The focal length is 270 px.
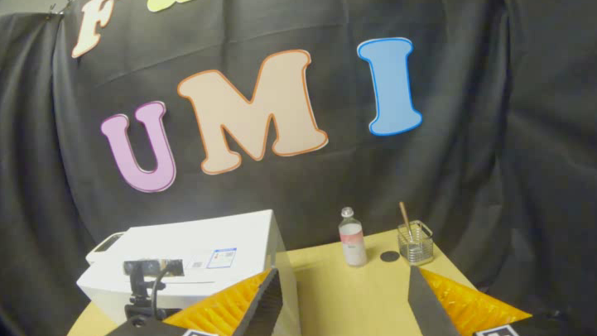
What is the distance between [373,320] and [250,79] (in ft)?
2.339

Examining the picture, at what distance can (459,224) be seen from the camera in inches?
31.31

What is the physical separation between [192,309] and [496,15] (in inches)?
40.84

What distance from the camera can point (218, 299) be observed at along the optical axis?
4.31 inches

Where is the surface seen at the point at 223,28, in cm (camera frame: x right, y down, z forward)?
(-22.4, -42.6, 62.0)

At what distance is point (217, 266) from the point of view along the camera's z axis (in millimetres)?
412

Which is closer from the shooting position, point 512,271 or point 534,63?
point 534,63

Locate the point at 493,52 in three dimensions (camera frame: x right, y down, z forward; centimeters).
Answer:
(59.9, -42.4, 60.0)

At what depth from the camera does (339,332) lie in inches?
18.09

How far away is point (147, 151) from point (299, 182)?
1.609ft

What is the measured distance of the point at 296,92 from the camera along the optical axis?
0.662m

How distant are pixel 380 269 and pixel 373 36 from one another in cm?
70.6

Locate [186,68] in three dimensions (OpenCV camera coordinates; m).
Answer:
(-0.325, -0.309, 0.655)

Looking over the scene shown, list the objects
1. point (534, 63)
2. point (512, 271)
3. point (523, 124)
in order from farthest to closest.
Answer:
point (512, 271)
point (523, 124)
point (534, 63)

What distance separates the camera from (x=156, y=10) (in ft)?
1.977

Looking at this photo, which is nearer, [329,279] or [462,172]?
[329,279]

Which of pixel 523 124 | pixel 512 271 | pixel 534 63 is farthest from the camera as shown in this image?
pixel 512 271

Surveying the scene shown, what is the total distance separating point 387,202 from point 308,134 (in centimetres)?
33.2

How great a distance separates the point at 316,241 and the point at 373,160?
0.335m

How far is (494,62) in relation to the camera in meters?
0.609

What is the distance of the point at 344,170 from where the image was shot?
734 mm

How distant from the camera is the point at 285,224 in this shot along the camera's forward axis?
2.594ft

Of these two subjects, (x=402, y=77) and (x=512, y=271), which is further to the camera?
(x=512, y=271)
